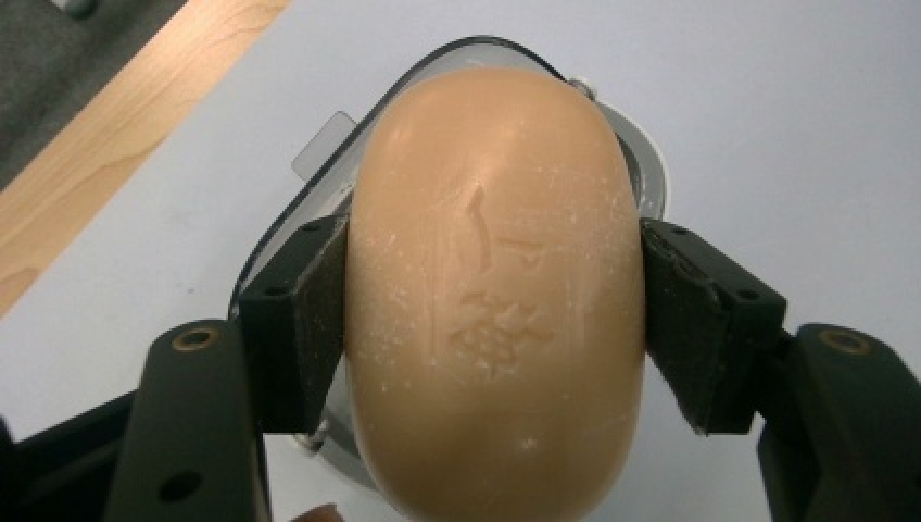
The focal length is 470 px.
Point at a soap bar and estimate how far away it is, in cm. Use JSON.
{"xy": [496, 320], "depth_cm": 7.5}
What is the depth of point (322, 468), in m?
0.165
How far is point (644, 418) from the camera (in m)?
0.164
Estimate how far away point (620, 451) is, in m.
0.082
